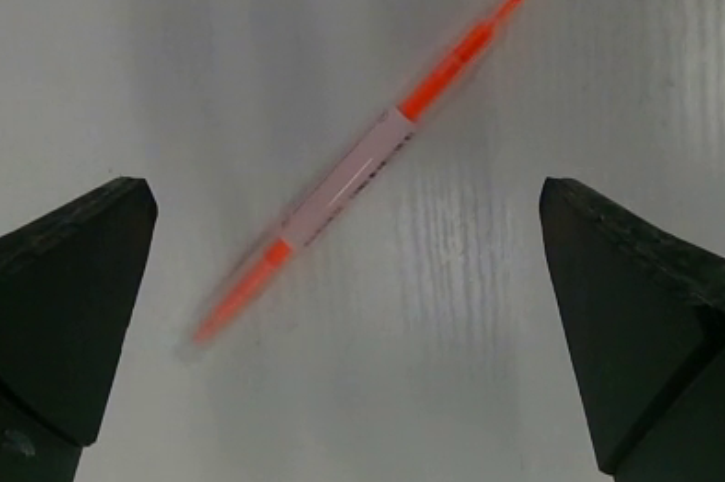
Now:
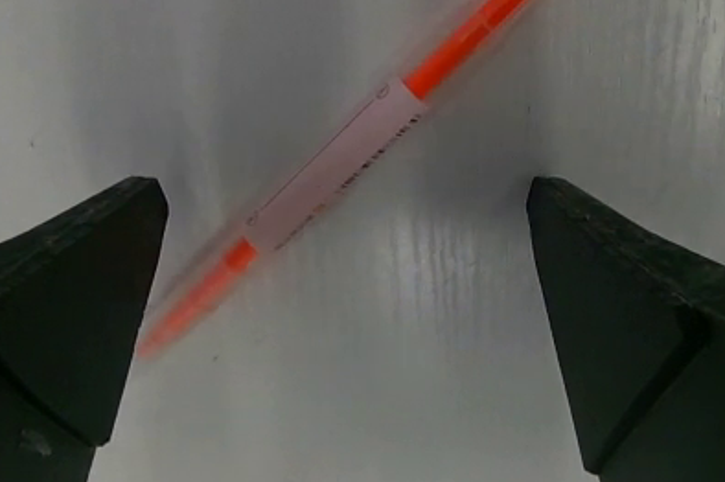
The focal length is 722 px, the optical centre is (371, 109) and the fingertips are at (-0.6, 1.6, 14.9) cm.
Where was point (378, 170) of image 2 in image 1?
[383, 177]
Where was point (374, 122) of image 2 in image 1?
[377, 140]
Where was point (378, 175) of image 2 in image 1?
[382, 182]
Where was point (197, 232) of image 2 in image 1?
[242, 234]
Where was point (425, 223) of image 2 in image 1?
[424, 219]
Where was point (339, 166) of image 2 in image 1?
[353, 176]
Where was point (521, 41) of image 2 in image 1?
[486, 73]
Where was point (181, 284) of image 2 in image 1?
[230, 278]
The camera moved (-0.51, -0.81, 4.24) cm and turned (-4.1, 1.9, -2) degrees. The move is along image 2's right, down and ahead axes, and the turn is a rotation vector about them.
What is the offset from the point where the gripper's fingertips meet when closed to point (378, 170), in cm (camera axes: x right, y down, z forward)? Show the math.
Same point in image 1: (383, 177)
Lens distortion: small
With the camera's turn undone = (383, 177) rotated by (4.1, -1.9, 2) degrees = (358, 125)
Shift in y = 125 - 170 = -45 px
Pixels from centre = 125 - 109 = 16 px
Depth = (focal length × move down - pixels from centre × move ahead) / shift = (722 × (-0.81) - 16 × 4.24) / (-45) = (-584.82 - 67.84) / (-45) = -652.66 / (-45) = 14.5 cm
Right of the camera = (x - centre x) × depth / focal length = (378 - 371) × 14.5 / 722 = 0.1 cm
Down from the camera = (y - centre y) × depth / focal length = (170 - 109) × 14.5 / 722 = 1.2 cm
From the fingertips = (right, down, depth) - fingertips = (0.1, 1.2, 14.5) - (-0.6, 1.6, 14.9) = (0.7, -0.4, -0.4) cm
If I closed now, would that point be between the fingertips? yes
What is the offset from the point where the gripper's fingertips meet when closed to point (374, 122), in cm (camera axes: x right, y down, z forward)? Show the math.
Same point in image 1: (377, 140)
Lens distortion: small
With the camera's turn undone = (377, 140) rotated by (4.1, -1.9, 2) degrees = (353, 88)
Shift in y = 88 - 122 = -34 px
Pixels from centre = 88 - 109 = -21 px
Depth = (focal length × move down - pixels from centre × move ahead) / shift = (722 × (-0.81) - (-21) × 4.24) / (-34) = (-584.82 - (-89.04)) / (-34) = -495.78 / (-34) = 14.6 cm
Right of the camera = (x - centre x) × depth / focal length = (374 - 371) × 14.6 / 722 = 0.1 cm
Down from the camera = (y - centre y) × depth / focal length = (122 - 109) × 14.6 / 722 = 0.3 cm
From the fingertips = (right, down, depth) - fingertips = (0.1, 0.3, 14.6) - (-0.6, 1.6, 14.9) = (0.7, -1.3, -0.3) cm
If I closed now, would that point be between the fingertips? maybe
